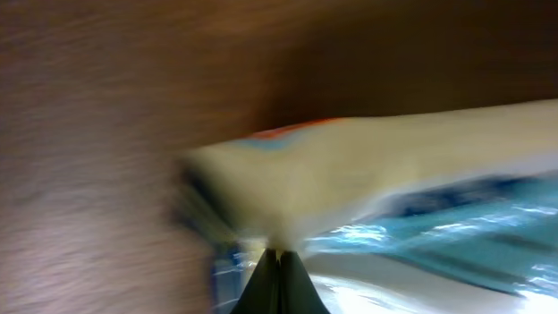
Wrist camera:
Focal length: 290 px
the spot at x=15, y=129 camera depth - 8.0 centimetres
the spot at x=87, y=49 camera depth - 7.5 centimetres
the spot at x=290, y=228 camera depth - 9.7 centimetres
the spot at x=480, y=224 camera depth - 10.6 centimetres
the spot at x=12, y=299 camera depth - 9.9 centimetres
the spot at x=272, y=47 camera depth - 8.1 centimetres
